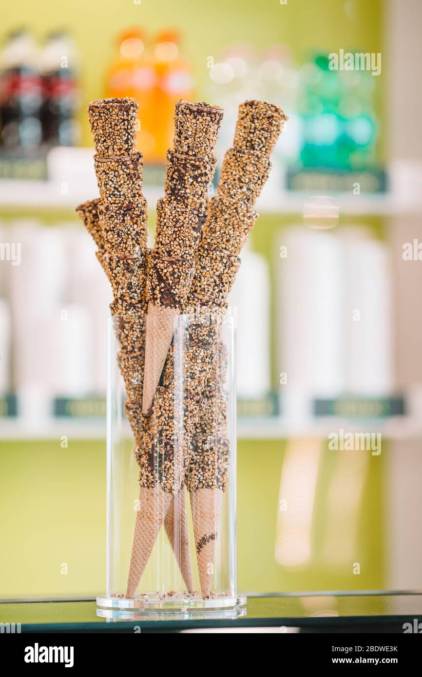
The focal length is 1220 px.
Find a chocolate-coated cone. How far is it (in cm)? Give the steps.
Pixel: (205, 532)
Endpoints: (205, 598), (206, 489)
Size in pixels = √((206 - 205)² + (598 - 489)²) = 109 px
Actual size ≈ 10.1 cm
Depth = focal length · actual size / size in pixels = 1220 · 10.1 / 109 = 113.0 cm
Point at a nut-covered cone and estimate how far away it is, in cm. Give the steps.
Pixel: (146, 531)
Endpoints: (128, 598), (158, 484)
Size in pixels = √((158 - 128)² + (598 - 484)²) = 118 px
Actual size ≈ 10.8 cm
Depth = focal length · actual size / size in pixels = 1220 · 10.8 / 118 = 111.7 cm
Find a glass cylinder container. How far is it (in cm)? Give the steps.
Pixel: (173, 470)
Endpoints: (170, 616), (173, 318)
Size in pixels = √((173 - 170)² + (616 - 318)²) = 298 px
Actual size ≈ 27.6 cm
Depth = focal length · actual size / size in pixels = 1220 · 27.6 / 298 = 113.0 cm
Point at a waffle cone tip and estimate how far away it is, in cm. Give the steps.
Pixel: (156, 348)
Endpoints: (145, 413), (164, 306)
Size in pixels = √((164 - 145)² + (413 - 306)²) = 109 px
Actual size ≈ 10.1 cm
Depth = focal length · actual size / size in pixels = 1220 · 10.1 / 109 = 113.0 cm
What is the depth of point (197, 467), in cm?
112.9
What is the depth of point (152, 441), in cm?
112.4
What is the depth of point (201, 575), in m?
1.13
